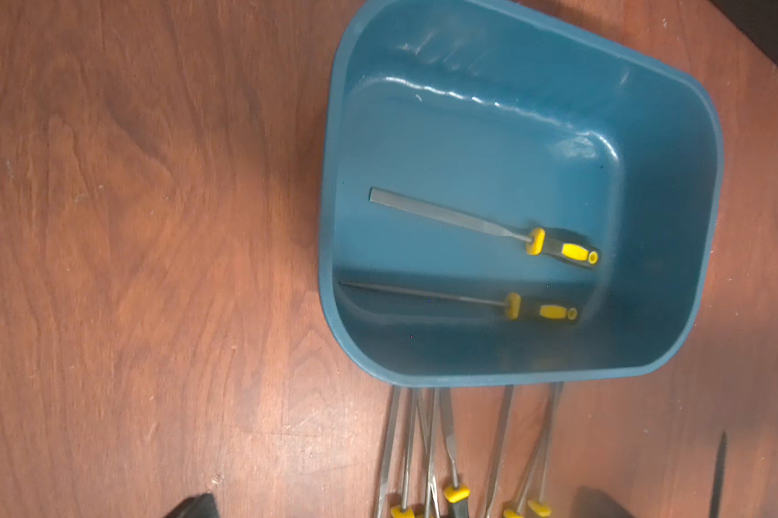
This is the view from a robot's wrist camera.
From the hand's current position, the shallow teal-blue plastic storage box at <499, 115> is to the right.
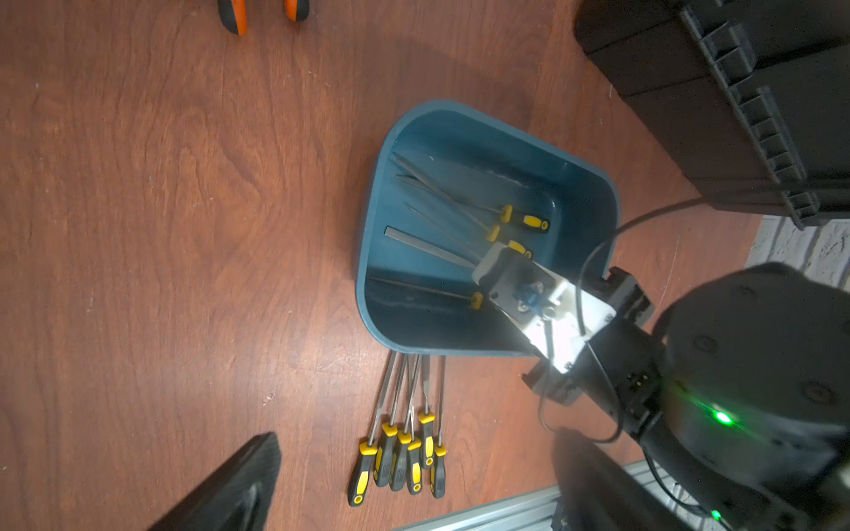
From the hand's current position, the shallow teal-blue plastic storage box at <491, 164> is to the right.
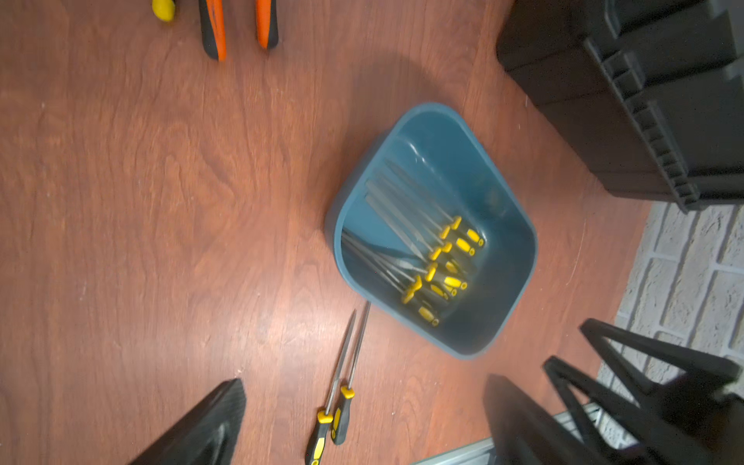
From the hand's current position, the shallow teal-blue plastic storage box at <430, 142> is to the right.
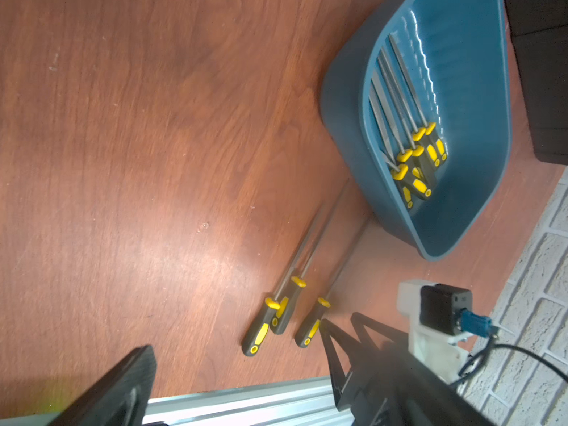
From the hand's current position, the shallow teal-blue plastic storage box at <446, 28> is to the right.
